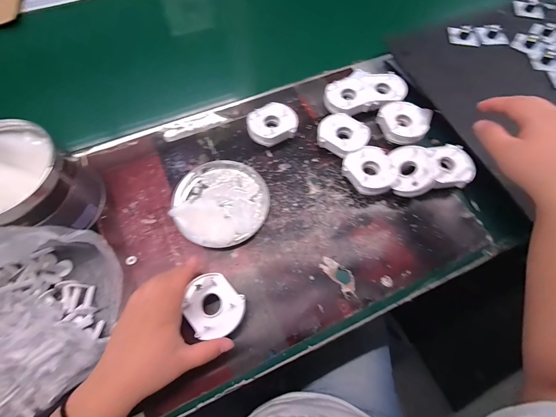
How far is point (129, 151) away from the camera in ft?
1.40

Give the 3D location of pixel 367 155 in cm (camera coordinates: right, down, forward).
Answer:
(12.7, -7.6, 39.3)

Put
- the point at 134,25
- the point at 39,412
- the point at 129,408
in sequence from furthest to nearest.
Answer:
the point at 134,25
the point at 39,412
the point at 129,408

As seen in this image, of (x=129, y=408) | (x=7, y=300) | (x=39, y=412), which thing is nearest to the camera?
(x=129, y=408)

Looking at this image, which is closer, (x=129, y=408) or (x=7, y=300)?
(x=129, y=408)

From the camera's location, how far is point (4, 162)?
12.85 inches

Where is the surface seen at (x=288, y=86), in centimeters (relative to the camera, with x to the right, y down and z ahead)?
(1.9, -21.7, 49.1)

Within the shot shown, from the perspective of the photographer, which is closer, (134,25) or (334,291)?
(334,291)

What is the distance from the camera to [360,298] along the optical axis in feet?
1.12

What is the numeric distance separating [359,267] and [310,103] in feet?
0.94

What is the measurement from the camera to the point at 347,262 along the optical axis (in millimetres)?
362

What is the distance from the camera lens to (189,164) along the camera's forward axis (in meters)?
0.42

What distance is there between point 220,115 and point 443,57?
0.39 meters

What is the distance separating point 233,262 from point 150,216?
0.445ft

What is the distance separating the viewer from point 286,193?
0.40 metres

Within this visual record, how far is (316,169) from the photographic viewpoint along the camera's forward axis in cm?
41.9

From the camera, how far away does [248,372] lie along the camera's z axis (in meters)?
0.31

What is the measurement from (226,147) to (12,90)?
0.67m

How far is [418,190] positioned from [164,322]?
0.35 meters

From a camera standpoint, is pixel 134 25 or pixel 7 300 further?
pixel 134 25

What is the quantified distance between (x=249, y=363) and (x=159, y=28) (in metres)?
0.87

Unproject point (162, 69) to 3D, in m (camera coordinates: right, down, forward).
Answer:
(-0.371, -0.448, 0.887)

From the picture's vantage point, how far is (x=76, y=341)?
0.30 metres
